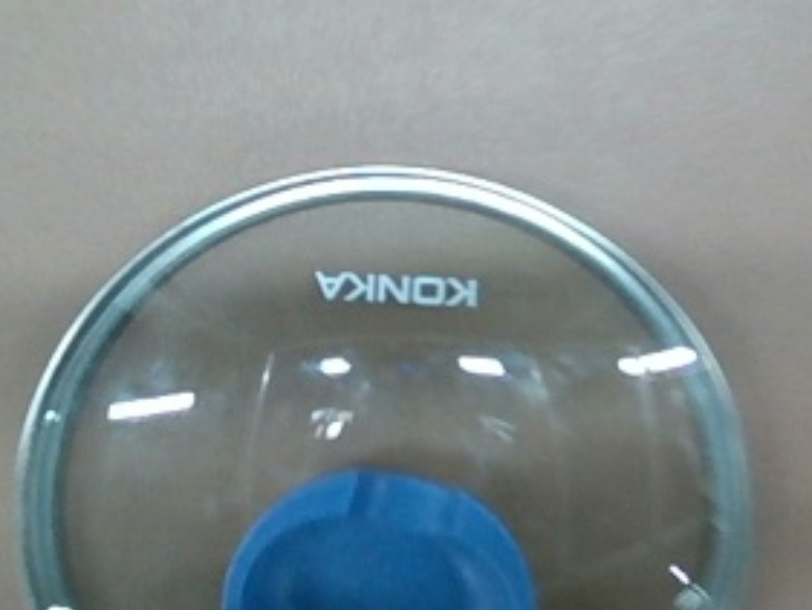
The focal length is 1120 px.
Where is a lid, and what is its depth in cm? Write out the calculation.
Location: (385, 484)
Opposite edges: (25, 534), (747, 496)
Span in the image = √((747 − 25)² + (534 − 496)²) = 723 px
Actual span ≈ 17.6 cm
Depth = focal length × actual span ÷ span in the image = 1120 × 17.6 ÷ 723 = 27.3 cm
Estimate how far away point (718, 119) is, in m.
0.263
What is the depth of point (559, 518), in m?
0.279
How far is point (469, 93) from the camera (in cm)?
25.9
